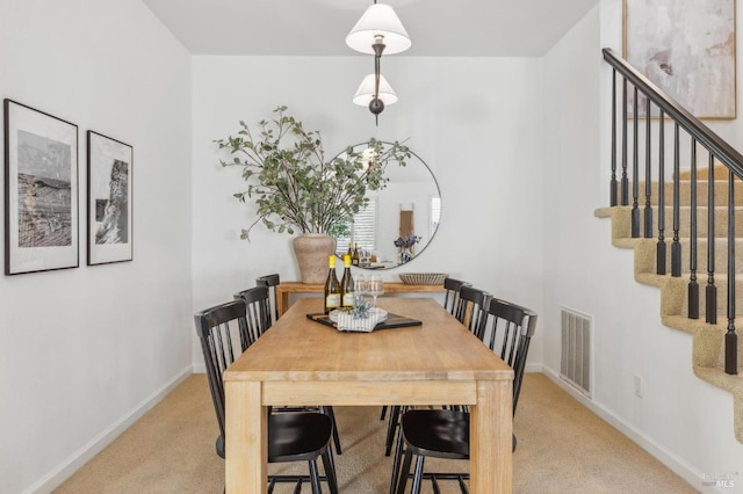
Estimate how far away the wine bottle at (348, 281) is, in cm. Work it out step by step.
Edge pixels: (347, 254), (348, 308)
Real span ≈ 28.1 cm
Span in pixels = √((348 - 347)² + (308 - 254)²) = 54 px
Focal length ≈ 500 px
Depth = focal length · real span / span in pixels = 500 · 28.1 / 54 = 260.2 cm
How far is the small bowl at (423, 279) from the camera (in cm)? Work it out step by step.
Edge pixels: (399, 276), (448, 276)
Real span ≈ 39.2 cm
Span in pixels = 448 - 399 = 49 px
Depth = focal length · real span / span in pixels = 500 · 39.2 / 49 = 400.0 cm
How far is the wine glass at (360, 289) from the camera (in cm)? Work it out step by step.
Edge pixels: (361, 275), (358, 306)
Real span ≈ 14.7 cm
Span in pixels = √((361 - 358)² + (306 - 275)²) = 31 px
Depth = focal length · real span / span in pixels = 500 · 14.7 / 31 = 237.1 cm
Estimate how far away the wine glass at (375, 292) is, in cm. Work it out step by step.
Edge pixels: (375, 274), (377, 307)
Real span ≈ 15.5 cm
Span in pixels = √((377 - 375)² + (307 - 274)²) = 33 px
Depth = focal length · real span / span in pixels = 500 · 15.5 / 33 = 234.8 cm
